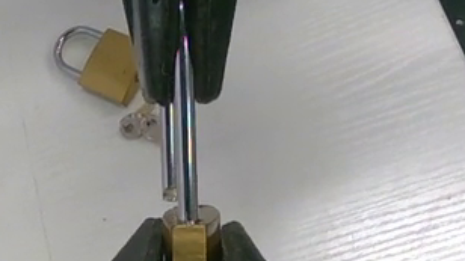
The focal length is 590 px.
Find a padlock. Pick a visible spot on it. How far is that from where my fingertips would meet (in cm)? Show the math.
Where the fingertips would meet: pixel (189, 232), depth: about 14.9 cm
Padlock: pixel (107, 74), depth: about 32.2 cm
Forward = object depth - fingertip depth = 32.2 - 14.9 = 17.3 cm
Right of the fingertips: about -4.9 cm
Down from the fingertips: about -6.5 cm
Total distance = sqrt(forward^2 + right^2 + down^2) = sqrt(17.3^2 + (-4.9)^2 + (-6.5)^2) = 19.1 cm
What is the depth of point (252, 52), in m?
0.321
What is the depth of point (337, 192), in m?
0.293
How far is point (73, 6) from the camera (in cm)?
35.2
